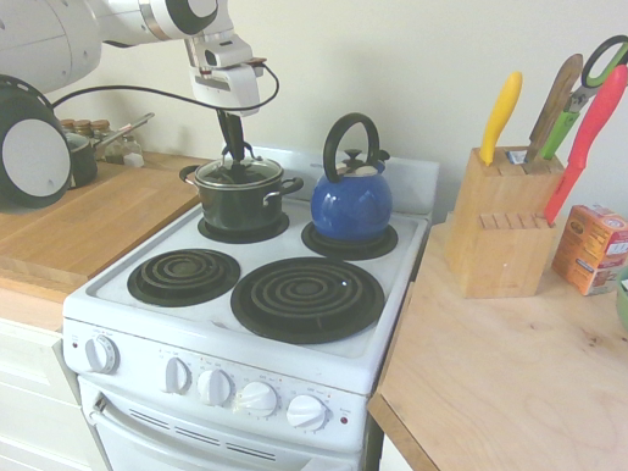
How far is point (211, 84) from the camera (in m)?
0.83
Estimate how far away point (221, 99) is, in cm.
81.8
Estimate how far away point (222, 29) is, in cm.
75.7
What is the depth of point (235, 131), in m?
0.87
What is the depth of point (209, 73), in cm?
79.7
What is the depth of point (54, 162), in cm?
42.9
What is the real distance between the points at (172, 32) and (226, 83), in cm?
12.0
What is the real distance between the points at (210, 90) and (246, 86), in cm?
11.3
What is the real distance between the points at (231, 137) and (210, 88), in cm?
8.8
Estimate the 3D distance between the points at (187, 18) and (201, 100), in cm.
22.7
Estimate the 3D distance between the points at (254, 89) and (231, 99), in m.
0.04
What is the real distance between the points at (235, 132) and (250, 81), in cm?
12.2
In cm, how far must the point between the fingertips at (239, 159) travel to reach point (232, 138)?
5.0
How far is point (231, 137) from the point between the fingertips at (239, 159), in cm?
5.1
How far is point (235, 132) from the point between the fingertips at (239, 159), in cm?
5.8
